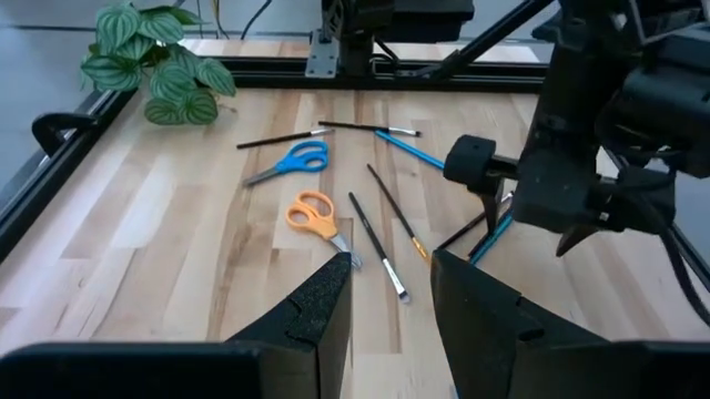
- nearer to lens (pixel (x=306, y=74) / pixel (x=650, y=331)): pixel (x=650, y=331)
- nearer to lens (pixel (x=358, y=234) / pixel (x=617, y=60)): pixel (x=617, y=60)
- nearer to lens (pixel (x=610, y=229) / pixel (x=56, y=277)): pixel (x=610, y=229)
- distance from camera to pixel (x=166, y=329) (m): 0.32
